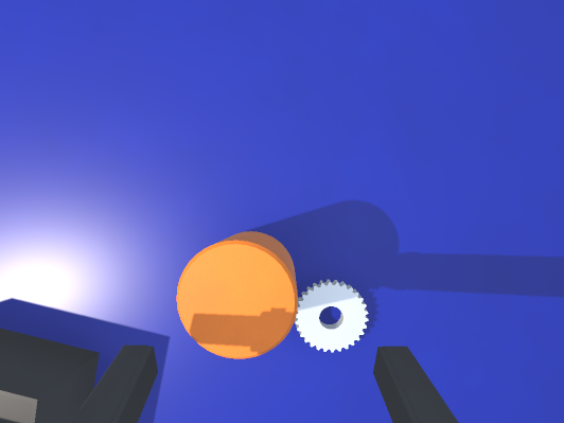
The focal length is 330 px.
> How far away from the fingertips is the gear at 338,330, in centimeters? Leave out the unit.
8.3
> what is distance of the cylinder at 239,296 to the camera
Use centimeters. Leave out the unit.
14.3
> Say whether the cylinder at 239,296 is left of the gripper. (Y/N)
Y.
